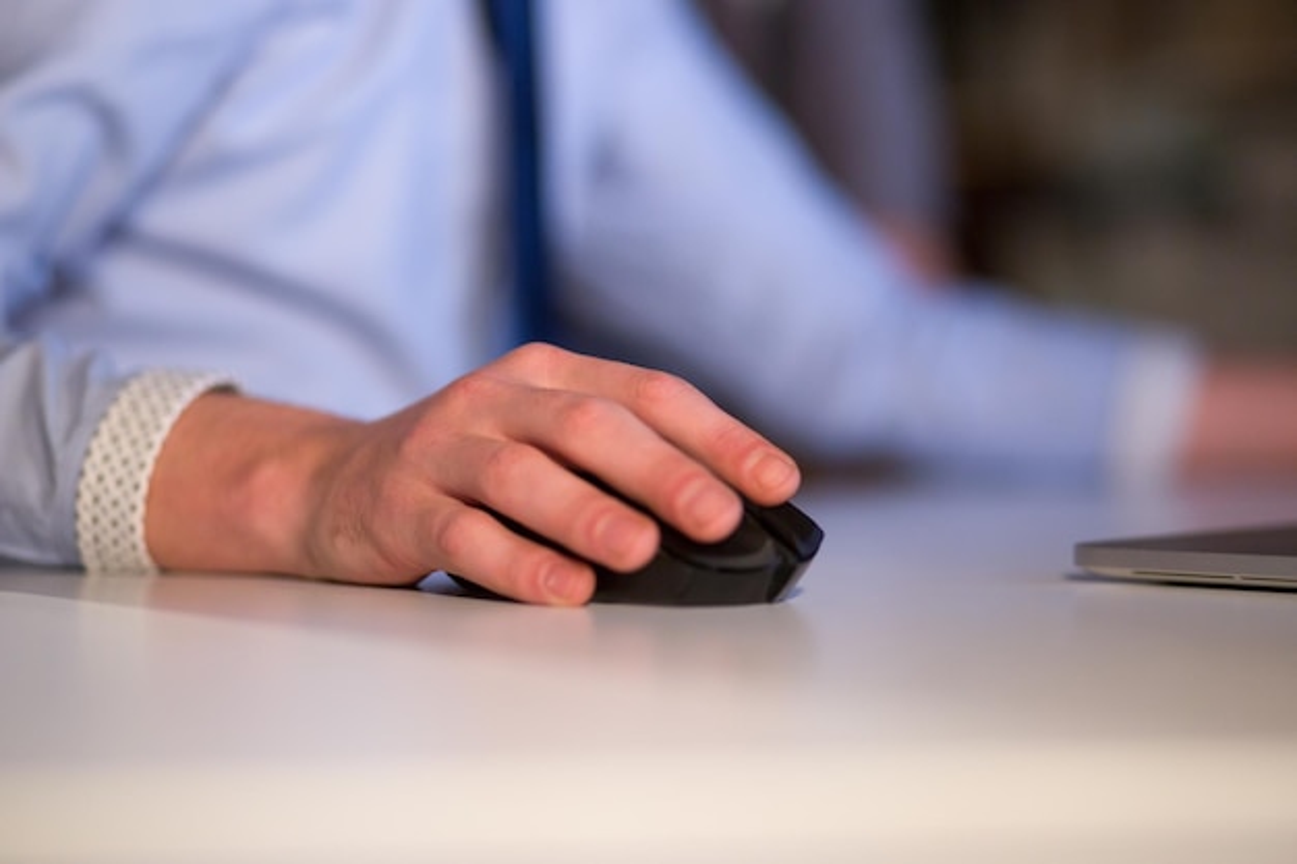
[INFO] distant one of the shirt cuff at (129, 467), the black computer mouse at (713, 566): shirt cuff
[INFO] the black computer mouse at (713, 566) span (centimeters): 9.5
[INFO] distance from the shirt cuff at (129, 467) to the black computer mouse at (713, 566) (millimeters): 214
